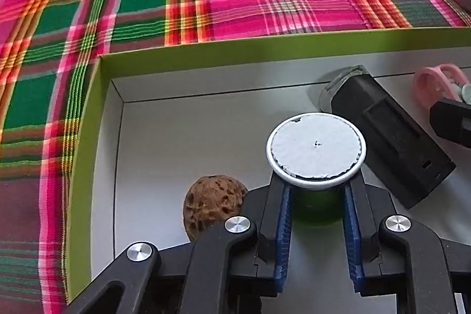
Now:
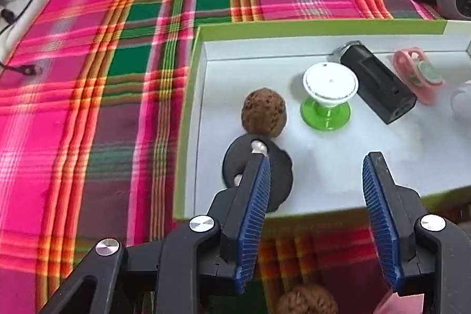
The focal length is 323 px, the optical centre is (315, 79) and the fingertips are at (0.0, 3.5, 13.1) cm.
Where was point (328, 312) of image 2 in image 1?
out of view
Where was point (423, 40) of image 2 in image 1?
[451, 54]
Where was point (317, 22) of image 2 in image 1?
[294, 36]
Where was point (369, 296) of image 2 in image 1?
out of view
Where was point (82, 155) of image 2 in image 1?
out of view
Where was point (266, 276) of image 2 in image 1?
out of view
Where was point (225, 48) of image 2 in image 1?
[147, 85]
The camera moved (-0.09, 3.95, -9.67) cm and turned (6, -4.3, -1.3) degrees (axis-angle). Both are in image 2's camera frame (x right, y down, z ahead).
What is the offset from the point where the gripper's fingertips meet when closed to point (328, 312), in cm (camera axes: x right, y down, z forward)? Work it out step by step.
In image 1: out of view, so can't triangulate
Depth by eye ≈ 11.5 cm
Right of the camera ≈ 0.6 cm
Down from the camera ≈ 10.2 cm
Offset = (right, down, depth) - fingertips = (0.6, 10.2, 11.5) - (0.0, 3.5, 13.1) = (0.6, 6.7, -1.6) cm
Would closing now pinch that exact spot? no
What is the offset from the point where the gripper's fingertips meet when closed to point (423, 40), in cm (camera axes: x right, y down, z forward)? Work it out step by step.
In image 1: (451, 54)
Lens distortion: small
Corrected for the turn = (451, 54) rotated by (-6, 4.3, 1.3) degrees = (480, 91)
Parallax in x = 480 - 423 = 57 px
Pixels from centre = 480 - 315 = 165 px
Depth = (focal length · move right - pixels from centre · move ahead) / parallax = (323 · (-0.09) - 165 · (-9.67)) / 57 = (-29.07 - (-1595.55)) / 57 = 1566.48 / 57 = 27.5 cm
Right of the camera ≈ 9.6 cm
Down from the camera ≈ -3.5 cm
Offset = (right, down, depth) - fingertips = (9.6, -3.5, 27.5) - (0.0, 3.5, 13.1) = (9.6, -7.0, 14.4) cm
Would closing now pinch that exact spot? no
